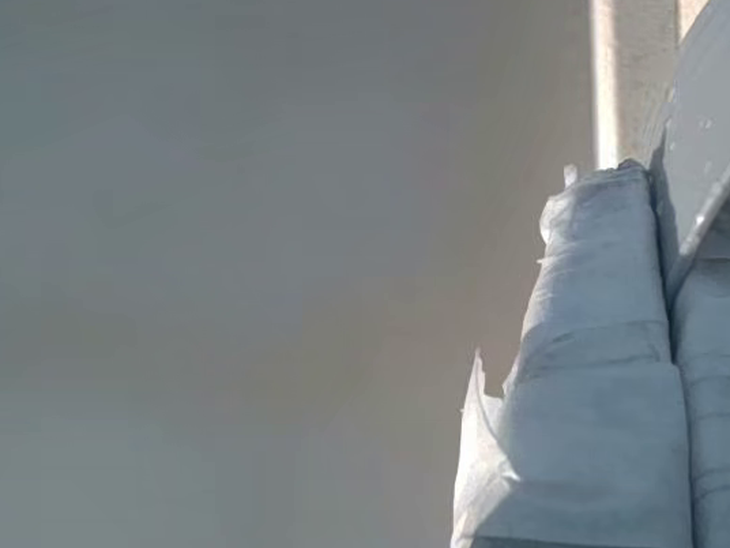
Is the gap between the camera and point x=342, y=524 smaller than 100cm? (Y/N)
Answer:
Y
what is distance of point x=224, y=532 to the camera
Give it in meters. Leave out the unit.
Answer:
0.49
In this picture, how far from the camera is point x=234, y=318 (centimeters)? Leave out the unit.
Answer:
46
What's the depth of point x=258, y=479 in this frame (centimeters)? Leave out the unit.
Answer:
48
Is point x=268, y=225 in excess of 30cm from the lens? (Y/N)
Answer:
Y
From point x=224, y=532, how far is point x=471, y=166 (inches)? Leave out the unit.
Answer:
9
